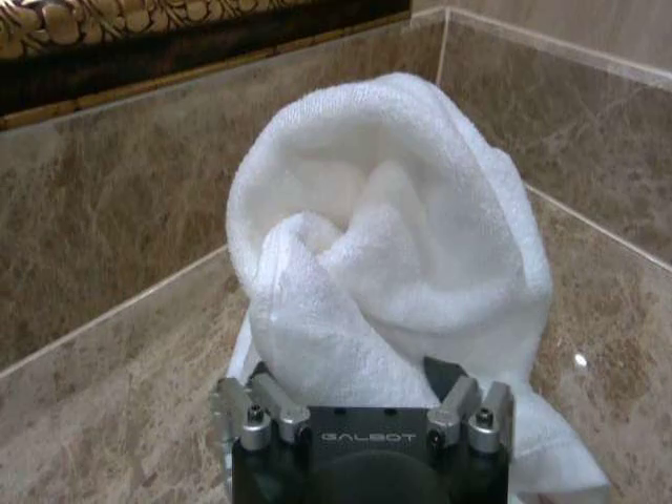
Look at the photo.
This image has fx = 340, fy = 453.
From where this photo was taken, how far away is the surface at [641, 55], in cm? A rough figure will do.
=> ~30 centimeters
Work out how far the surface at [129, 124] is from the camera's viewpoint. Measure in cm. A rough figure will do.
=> ~23 centimeters
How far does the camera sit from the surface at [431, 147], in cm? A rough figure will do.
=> ~16 centimeters
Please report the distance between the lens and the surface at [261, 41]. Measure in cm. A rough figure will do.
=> ~27 centimeters
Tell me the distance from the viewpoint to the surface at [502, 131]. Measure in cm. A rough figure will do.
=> ~40 centimeters
